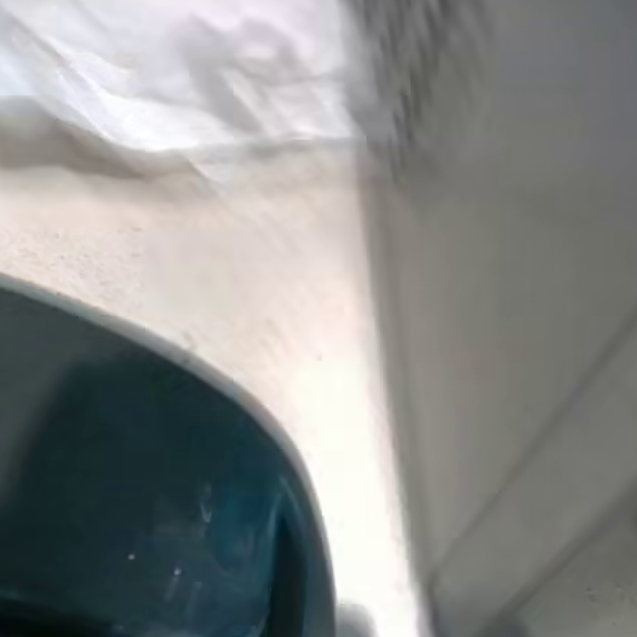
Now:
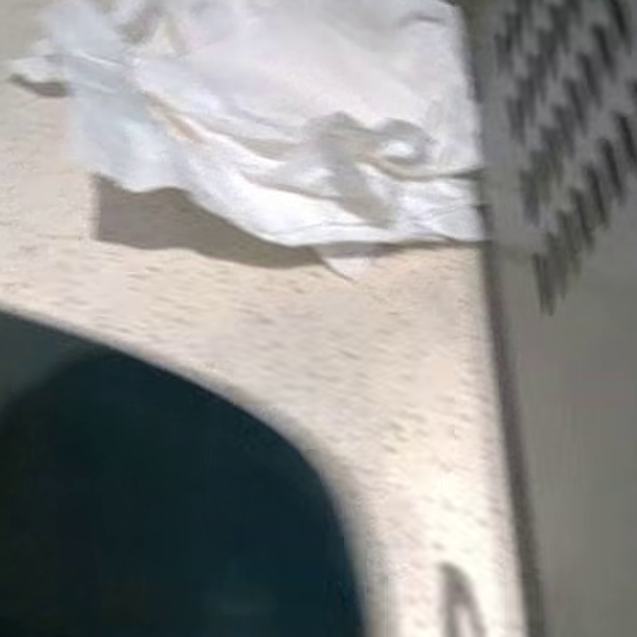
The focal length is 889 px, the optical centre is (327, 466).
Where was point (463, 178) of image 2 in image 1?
[330, 80]
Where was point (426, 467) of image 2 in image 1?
[302, 358]
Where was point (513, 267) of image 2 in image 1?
[377, 160]
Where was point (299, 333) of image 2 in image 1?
[172, 240]
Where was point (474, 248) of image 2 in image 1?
[344, 146]
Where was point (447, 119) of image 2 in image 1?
[311, 21]
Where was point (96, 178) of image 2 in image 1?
out of view
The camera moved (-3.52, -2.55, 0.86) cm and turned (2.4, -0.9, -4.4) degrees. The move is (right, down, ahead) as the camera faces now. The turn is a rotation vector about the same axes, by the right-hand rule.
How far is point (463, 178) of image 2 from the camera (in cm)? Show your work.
Match in image 1: (330, 80)
Lens distortion: small
Without the rotation = (330, 80) rotated by (-2.4, 0.9, 4.4) degrees = (371, 125)
Disparity in x = 371 - 463 = -92 px
Pixels from centre = 371 - 327 = 44 px
Depth = (focal length * move right - pixels from centre * move ahead) / disparity = (889 * (-3.52) - 44 * 0.86) / (-92) = (-3129.28 - 37.84) / (-92) = -3167.12 / (-92) = 34.4 cm
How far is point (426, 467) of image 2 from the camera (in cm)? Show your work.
Match in image 1: (302, 358)
Lens distortion: small
Without the rotation = (302, 358) rotated by (-2.4, 0.9, 4.4) degrees = (323, 395)
Disparity in x = 323 - 426 = -103 px
Pixels from centre = 323 - 327 = -4 px
Depth = (focal length * move right - pixels from centre * move ahead) / disparity = (889 * (-3.52) - (-4) * 0.86) / (-103) = (-3129.28 - (-3.44)) / (-103) = -3125.84 / (-103) = 30.3 cm
